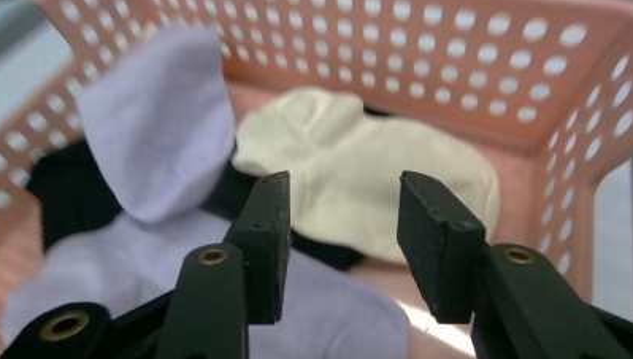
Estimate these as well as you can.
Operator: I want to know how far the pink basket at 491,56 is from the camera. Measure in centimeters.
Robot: about 16.6 centimeters
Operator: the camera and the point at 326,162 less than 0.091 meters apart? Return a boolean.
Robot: false
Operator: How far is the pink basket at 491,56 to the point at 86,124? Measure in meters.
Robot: about 0.197 meters
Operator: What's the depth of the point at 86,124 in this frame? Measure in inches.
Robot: about 6.4 inches
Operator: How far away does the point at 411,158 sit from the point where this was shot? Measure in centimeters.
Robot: about 17.3 centimeters
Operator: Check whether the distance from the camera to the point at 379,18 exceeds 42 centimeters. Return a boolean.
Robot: false
